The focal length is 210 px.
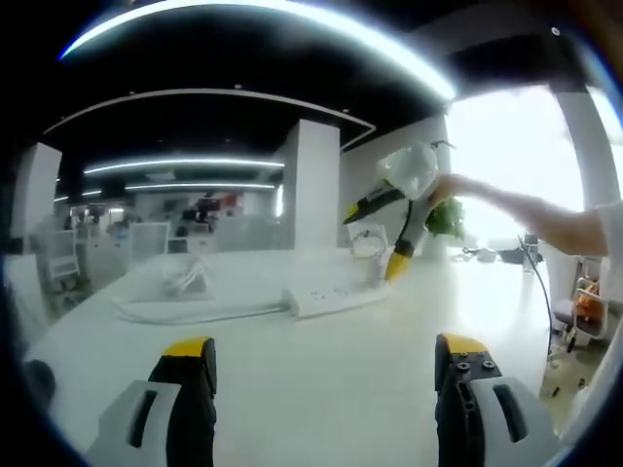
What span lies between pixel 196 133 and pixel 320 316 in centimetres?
394.6

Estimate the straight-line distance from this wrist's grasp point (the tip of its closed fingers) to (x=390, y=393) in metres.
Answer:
0.10

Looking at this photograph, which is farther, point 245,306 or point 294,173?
point 294,173

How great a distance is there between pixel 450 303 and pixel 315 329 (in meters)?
0.27

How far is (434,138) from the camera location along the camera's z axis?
79.97 inches

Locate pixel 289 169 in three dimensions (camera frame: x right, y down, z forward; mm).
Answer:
(-456, -1083, 3077)

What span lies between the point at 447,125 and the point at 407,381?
2696mm

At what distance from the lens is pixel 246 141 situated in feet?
10.75

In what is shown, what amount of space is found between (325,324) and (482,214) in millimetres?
2131

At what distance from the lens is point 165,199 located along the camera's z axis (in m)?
3.36

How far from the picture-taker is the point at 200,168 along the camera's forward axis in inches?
139.17

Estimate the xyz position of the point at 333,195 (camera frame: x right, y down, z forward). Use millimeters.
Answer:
(220, -668, 3079)

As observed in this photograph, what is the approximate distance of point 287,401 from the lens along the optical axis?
0.416 ft

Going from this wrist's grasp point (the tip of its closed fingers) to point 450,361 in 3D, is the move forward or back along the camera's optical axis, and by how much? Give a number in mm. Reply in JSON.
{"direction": "back", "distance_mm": 58}

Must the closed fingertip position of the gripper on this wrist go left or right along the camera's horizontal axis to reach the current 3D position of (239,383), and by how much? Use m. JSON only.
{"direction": "left", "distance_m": 0.067}

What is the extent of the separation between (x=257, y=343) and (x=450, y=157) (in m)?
2.53

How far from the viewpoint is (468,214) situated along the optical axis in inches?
68.03

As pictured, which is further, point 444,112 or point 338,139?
point 338,139

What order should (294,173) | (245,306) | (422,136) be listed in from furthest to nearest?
(294,173) > (422,136) > (245,306)

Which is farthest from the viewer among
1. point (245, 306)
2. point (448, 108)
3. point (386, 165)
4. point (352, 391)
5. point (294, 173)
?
point (294, 173)

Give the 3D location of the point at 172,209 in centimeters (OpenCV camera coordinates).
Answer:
(-296.7, -60.0, 340.1)

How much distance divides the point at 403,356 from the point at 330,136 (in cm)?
329.3

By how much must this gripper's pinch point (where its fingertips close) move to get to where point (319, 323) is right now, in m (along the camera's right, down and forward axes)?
(0.004, 0.071, 0.157)

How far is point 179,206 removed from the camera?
11.339ft

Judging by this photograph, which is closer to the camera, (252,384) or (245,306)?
(252,384)

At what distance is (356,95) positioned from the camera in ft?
7.31

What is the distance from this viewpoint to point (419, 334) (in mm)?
234
